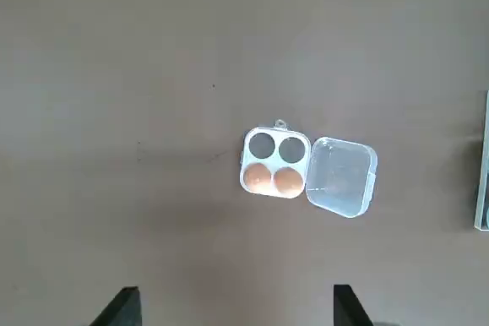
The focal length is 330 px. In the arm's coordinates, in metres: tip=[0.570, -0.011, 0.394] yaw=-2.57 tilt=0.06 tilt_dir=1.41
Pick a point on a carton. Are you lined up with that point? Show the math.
Carton: at (306, 172)
Going straight down, the gripper lands at: (262, 171)
Gap right in the picture: about 0.067 m
Gap up in the picture: about -0.004 m
Picture right, in the arm's axes = (cos(yaw), sin(yaw)) = (cos(-2.57), sin(-2.57)) = (-0.841, -0.541)
Picture up, in the arm's axes = (-sin(yaw), cos(yaw)) = (0.541, -0.841)
Move = gap right * picture right + gap up * picture up = 0.067 * (-0.841, -0.541) + (-0.004) * (0.541, -0.841) = (-0.059, -0.033) m
Goal = tip + move = (0.570, -0.011) + (-0.059, -0.033) = (0.511, -0.044) m
Distance to move = sqrt((-0.059)^2 + (-0.033)^2) = 0.068 m
Lined up (within 0.02 m)? 0.068 >= 0.02, so no
